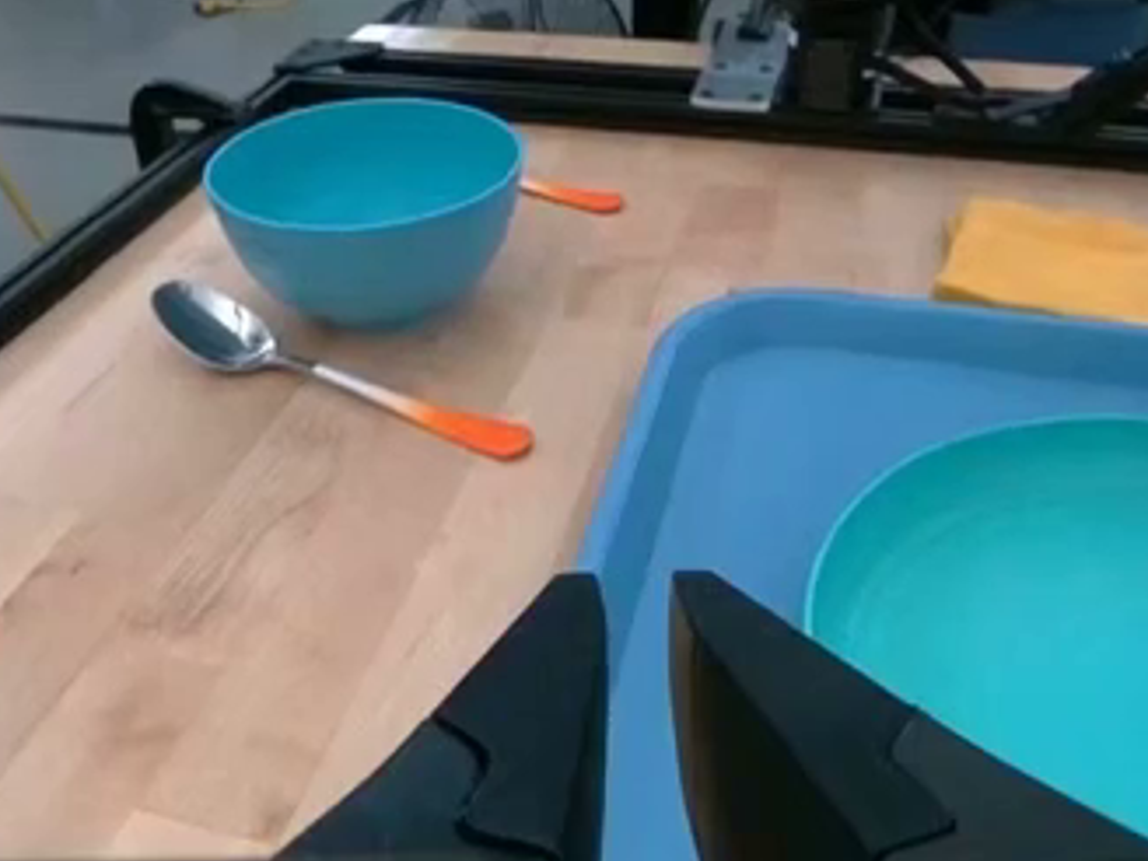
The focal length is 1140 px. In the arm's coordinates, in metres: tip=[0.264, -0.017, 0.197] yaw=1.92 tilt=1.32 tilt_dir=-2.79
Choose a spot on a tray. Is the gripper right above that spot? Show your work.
Tray: pixel (806, 383)
Spot straight below the gripper: below the image
Error right in the image ≈ 0.118 m
Error up in the image ≈ 0.340 m
Image right, in the arm's axes = (cos(yaw), sin(yaw)) = (cos(1.92), sin(1.92)) = (-0.342, 0.940)
Image up, in the arm's axes = (-sin(yaw), cos(yaw)) = (-0.940, -0.342)
Move = error right × image right + error up × image up = 0.118 × (-0.342, 0.940) + 0.340 × (-0.940, -0.342) = (-0.360, -0.005) m
Goal = tip + move = (0.264, -0.017) + (-0.360, -0.005) = (-0.096, -0.022) m
Distance to move = √((-0.360)² + (-0.005)²) = 0.360 m
Lined up (within 0.02 m)? 0.360 ≥ 0.02, so no
